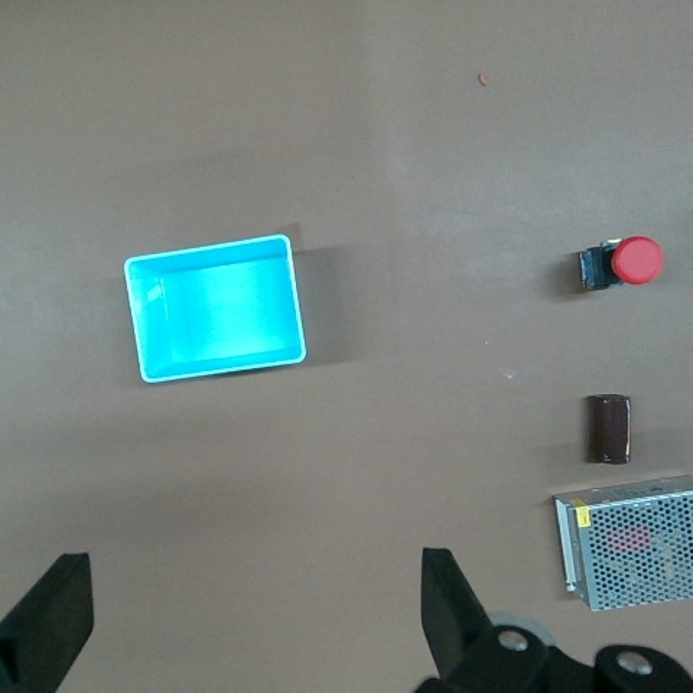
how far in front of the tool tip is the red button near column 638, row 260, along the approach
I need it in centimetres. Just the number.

29.0

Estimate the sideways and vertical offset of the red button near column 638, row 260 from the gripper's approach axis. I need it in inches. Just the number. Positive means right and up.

[11.2, 4.4]

